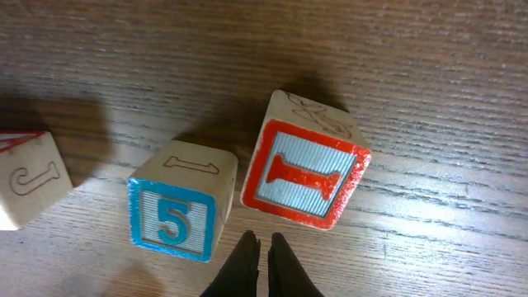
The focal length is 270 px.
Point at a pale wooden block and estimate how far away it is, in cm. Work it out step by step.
Position in the image: (35, 184)
Edge pixels: (36, 132), (36, 216)
Size in pixels = 216 − 132 = 84 px
Real size ≈ 3.5 cm
Depth = focal length × real size / size in pixels = 270 × 3.5 / 84 = 11.2 cm
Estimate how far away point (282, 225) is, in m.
0.121
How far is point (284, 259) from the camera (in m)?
0.071
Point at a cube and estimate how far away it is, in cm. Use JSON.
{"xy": [310, 159], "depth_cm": 7.2}
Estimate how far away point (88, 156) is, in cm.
11.9
